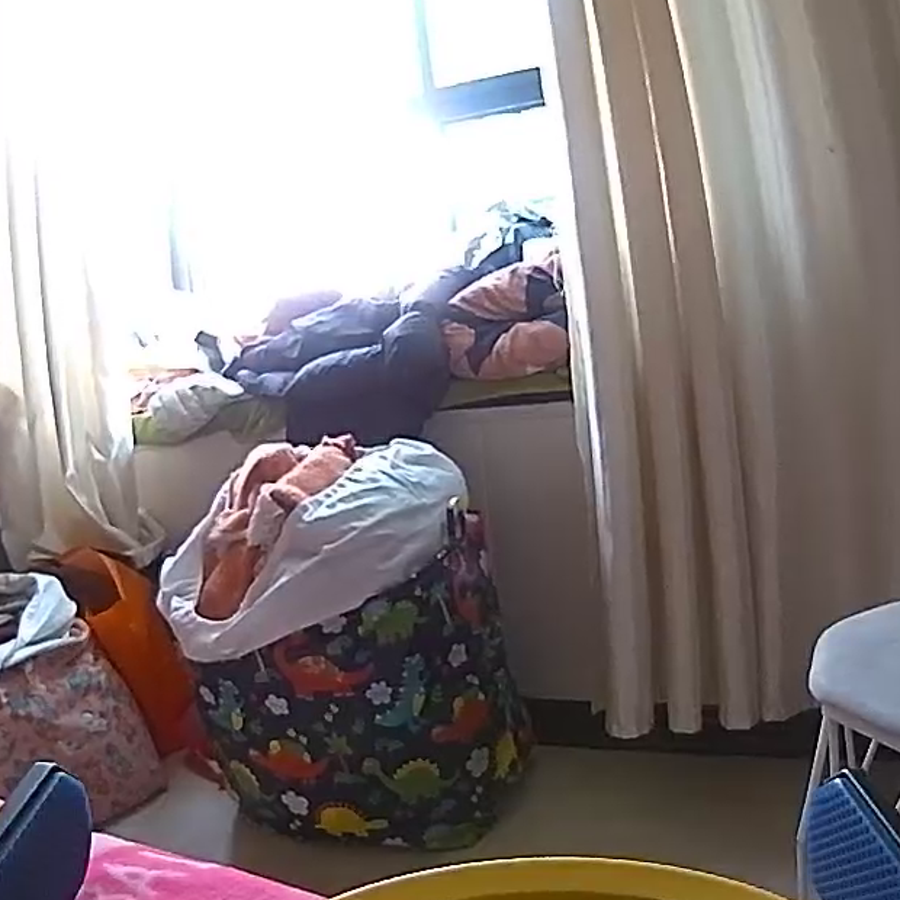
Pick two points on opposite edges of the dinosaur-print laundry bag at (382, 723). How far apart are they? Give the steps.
Actual size ≈ 51.0 cm
Edge pixels: (245, 810), (504, 647)
Size in the image = √((504 − 245)² + (810 − 647)²) = 306 px
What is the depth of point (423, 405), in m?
1.562
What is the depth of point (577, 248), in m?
1.256
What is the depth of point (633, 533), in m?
1.315
